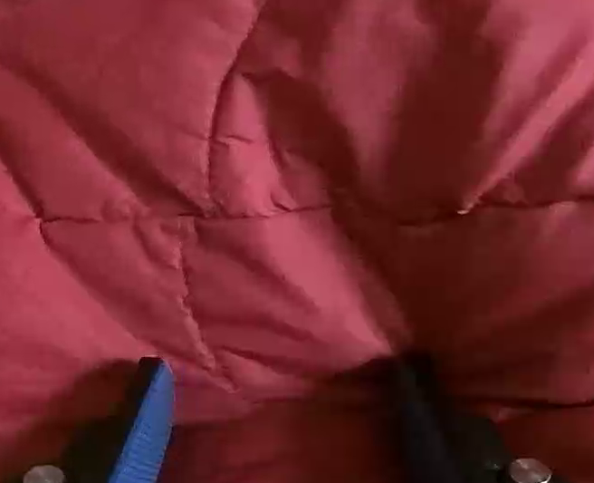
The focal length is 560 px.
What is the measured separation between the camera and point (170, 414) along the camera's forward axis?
10.5 cm

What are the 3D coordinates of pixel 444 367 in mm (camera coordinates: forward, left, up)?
(101, -28, -24)

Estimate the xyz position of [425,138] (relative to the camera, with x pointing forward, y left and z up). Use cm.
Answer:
(10.0, -2.4, 1.9)

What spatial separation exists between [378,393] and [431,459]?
0.078 ft

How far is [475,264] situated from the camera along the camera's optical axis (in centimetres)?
9.5

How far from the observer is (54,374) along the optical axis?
0.102 meters

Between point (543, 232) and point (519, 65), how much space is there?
3.1 centimetres

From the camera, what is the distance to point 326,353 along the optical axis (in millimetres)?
104

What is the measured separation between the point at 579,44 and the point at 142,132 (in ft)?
0.294

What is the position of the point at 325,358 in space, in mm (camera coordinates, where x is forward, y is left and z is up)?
(104, -5, -22)

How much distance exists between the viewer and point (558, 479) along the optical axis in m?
0.071

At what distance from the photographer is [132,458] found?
3.19 inches

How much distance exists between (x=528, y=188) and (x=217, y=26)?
71mm

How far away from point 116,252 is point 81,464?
46 millimetres

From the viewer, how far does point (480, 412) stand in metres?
0.095

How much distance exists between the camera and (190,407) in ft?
0.355

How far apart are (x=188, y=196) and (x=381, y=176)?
0.122 ft

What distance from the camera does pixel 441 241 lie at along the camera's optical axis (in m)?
0.098
